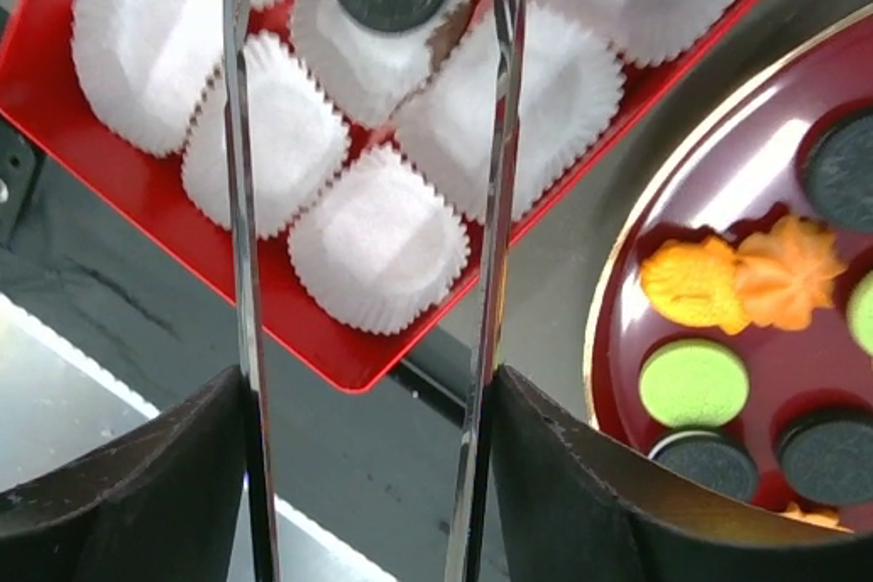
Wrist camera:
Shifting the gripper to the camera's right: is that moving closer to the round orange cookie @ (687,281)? yes
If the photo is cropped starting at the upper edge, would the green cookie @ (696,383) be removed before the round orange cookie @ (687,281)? no
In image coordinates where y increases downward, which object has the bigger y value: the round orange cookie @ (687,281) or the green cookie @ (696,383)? the green cookie
